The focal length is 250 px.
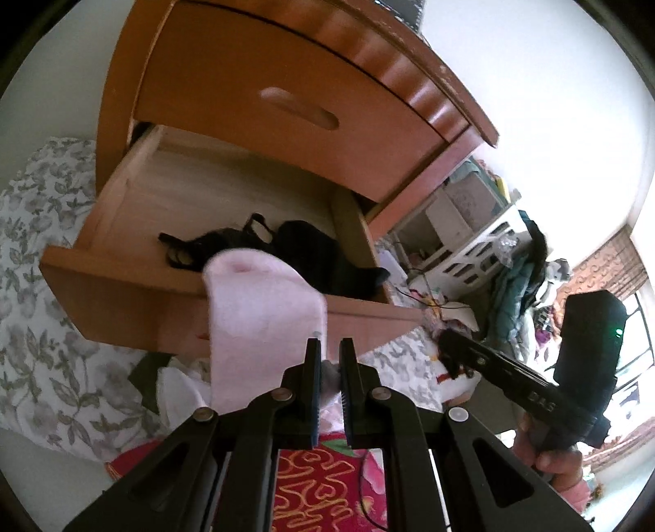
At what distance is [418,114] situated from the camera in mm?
247

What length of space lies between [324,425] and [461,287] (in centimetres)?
89.7

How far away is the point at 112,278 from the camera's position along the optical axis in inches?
4.42

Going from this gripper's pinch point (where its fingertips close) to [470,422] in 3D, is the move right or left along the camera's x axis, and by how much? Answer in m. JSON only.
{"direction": "right", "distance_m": 0.044}

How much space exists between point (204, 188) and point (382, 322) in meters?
0.299

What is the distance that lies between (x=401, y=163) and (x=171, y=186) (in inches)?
12.62

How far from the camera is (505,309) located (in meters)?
0.749

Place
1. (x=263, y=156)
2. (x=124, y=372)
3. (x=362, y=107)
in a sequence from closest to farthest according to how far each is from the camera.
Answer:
1. (x=362, y=107)
2. (x=124, y=372)
3. (x=263, y=156)

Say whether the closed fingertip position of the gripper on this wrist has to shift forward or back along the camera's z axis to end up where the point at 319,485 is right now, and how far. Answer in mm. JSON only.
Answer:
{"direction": "forward", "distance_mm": 60}

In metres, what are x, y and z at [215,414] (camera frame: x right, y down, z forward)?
(-0.034, 0.042, 0.065)

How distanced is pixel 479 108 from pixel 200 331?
1.300ft

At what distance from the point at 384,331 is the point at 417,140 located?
0.250 metres

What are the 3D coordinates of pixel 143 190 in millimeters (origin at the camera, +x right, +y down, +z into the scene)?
(-237, -117, 246)

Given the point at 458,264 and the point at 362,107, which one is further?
the point at 458,264

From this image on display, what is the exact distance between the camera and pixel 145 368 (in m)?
0.279

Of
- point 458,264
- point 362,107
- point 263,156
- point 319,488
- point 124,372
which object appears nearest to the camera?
point 319,488

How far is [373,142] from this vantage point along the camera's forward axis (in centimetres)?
28.0

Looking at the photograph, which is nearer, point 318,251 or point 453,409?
point 453,409

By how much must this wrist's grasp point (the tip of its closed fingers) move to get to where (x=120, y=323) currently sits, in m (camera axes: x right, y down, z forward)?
(-0.174, 0.001, 0.027)

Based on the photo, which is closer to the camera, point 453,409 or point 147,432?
point 453,409

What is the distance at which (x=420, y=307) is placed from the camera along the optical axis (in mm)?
806

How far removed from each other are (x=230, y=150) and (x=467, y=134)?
1.185 ft

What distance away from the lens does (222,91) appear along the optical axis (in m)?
0.187

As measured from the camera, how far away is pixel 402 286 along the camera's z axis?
0.805 meters

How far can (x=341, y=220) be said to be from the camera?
434 millimetres

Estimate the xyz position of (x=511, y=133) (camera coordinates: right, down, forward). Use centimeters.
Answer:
(67.3, -53.7, 60.8)

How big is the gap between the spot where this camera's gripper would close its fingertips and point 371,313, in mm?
112
